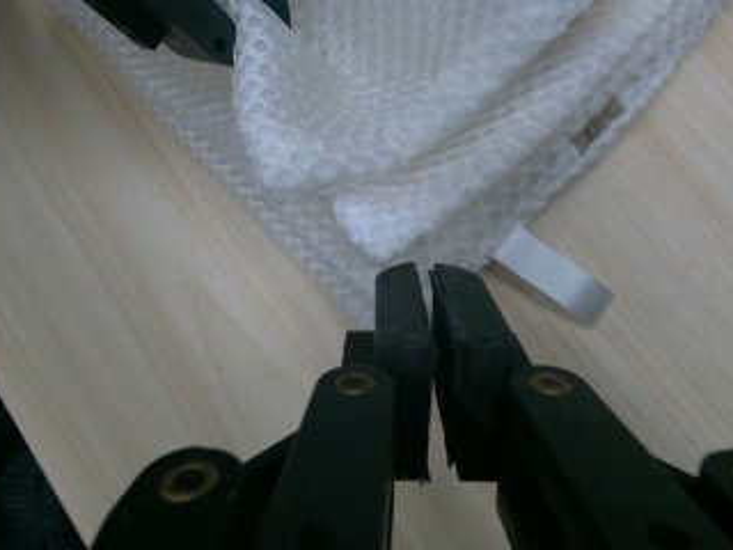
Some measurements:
Is it the case that the surface at (90, 72) lies farther from the camera than the surface at (578, 207)? -> Yep
What's the camera's distance to the surface at (136, 26)? -> 10.9 centimeters or so.
Does the surface at (17, 521) or the surface at (280, 237) sit farther from the camera? -> The surface at (17, 521) sits farther back.
Report the point-to-point distance between the surface at (280, 237) and the surface at (17, 521). -> Estimated: 13.8 centimeters.
How far is the surface at (690, 152) from me, looking through this camera? -> 12.4 centimeters from the camera.
Find out if the surface at (214, 280) is farther than 6.4 centimeters from the camera -> Yep
What's the 3D distance the surface at (578, 207) to the surface at (214, 280)? -> That's roughly 10.0 centimeters.
